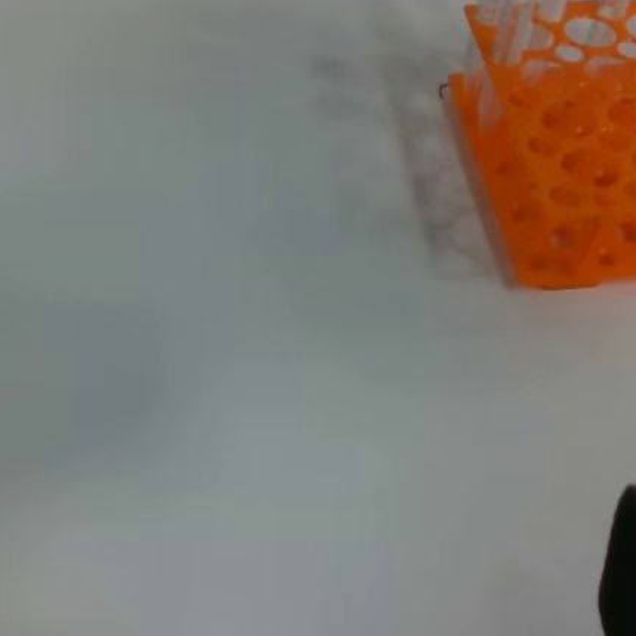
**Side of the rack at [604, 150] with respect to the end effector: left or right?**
Pretty sure it's right.

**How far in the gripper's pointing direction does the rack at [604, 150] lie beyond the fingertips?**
The rack at [604, 150] is 29.4cm ahead.

